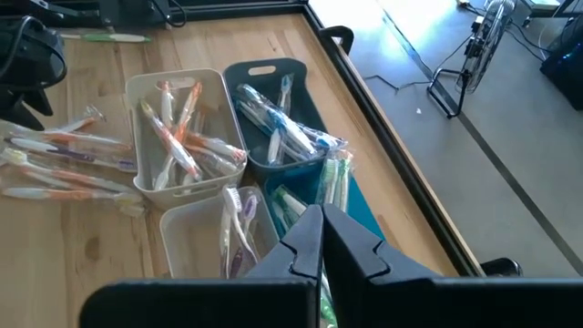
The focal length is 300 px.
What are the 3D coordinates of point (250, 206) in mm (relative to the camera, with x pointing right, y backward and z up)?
(-57, -366, -53)

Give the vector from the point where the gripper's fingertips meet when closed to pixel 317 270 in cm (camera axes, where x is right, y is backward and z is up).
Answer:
(-0.6, 4.8, -0.4)

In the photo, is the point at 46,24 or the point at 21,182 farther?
the point at 46,24

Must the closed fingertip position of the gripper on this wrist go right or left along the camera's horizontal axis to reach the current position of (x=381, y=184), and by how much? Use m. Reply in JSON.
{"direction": "right", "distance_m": 0.131}

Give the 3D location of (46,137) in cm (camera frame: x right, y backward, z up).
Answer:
(-36.3, -42.2, 3.8)

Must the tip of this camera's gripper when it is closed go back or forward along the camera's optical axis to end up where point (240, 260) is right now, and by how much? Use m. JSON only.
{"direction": "forward", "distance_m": 0.245}

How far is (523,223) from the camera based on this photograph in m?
1.514

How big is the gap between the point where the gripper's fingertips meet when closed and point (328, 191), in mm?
285

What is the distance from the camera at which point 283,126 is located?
1.467ft

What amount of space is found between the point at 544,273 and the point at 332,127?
59.73 inches

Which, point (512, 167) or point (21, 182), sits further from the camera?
point (512, 167)

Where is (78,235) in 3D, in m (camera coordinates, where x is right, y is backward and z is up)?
(-0.281, -0.375, -0.093)

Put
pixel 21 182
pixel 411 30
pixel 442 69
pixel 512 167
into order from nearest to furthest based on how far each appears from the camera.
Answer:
pixel 21 182 < pixel 512 167 < pixel 442 69 < pixel 411 30

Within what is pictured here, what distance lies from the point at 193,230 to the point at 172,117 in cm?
17.2

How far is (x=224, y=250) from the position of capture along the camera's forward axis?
13.69 inches

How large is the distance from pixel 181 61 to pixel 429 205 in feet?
1.703

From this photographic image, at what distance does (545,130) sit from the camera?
1.929 metres

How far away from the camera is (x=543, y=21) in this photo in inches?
107.41

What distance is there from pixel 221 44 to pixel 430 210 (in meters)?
0.511

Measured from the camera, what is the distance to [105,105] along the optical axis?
483 millimetres

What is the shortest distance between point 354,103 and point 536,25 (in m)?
3.170

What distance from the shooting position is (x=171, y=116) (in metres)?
0.438

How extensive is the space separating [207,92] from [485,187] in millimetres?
1644

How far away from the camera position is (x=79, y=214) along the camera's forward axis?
0.387 meters

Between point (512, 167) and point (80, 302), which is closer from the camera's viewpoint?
point (80, 302)

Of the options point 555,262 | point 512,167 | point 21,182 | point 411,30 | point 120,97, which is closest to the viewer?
point 21,182

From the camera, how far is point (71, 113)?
0.463 metres
